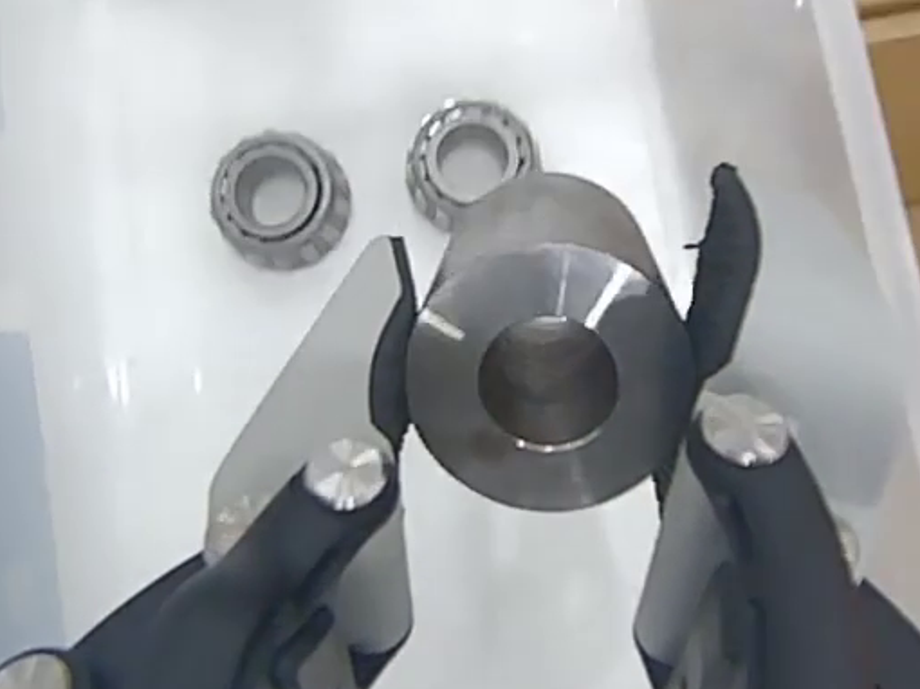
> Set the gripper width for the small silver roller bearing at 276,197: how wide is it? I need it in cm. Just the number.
3.7
